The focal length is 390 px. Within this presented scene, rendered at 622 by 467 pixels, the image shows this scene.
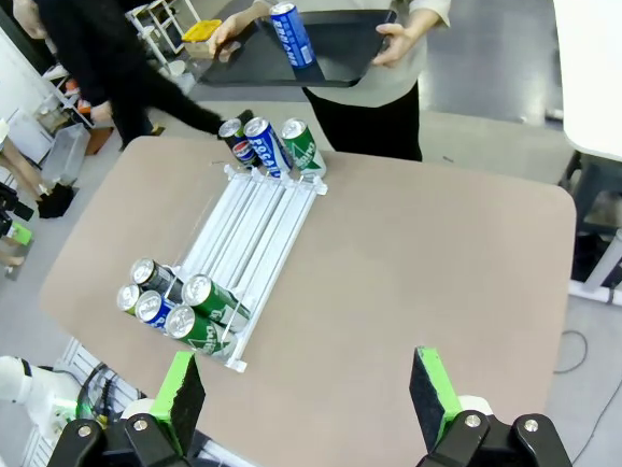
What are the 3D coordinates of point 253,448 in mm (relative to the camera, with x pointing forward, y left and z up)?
(541, 90, -335)

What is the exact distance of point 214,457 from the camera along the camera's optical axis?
68.2 cm

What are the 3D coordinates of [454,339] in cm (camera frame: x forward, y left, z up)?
(53.3, -21.1, -15.6)

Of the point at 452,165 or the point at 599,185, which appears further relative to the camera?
the point at 452,165

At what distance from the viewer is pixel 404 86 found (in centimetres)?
88.0

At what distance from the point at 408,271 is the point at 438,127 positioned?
1.54 meters

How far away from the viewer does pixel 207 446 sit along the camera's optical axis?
0.70 m

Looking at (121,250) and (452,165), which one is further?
(452,165)

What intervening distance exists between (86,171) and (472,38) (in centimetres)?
316.0

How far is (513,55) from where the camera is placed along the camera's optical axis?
2050 millimetres

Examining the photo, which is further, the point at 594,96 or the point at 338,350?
the point at 594,96

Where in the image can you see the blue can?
[291,33]

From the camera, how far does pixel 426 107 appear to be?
2.03 metres

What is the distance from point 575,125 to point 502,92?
1498 mm

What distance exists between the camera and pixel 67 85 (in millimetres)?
2935

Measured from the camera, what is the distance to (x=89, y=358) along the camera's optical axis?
0.90 metres

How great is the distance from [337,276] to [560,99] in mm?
1947

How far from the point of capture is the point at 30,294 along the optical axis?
7.813 ft
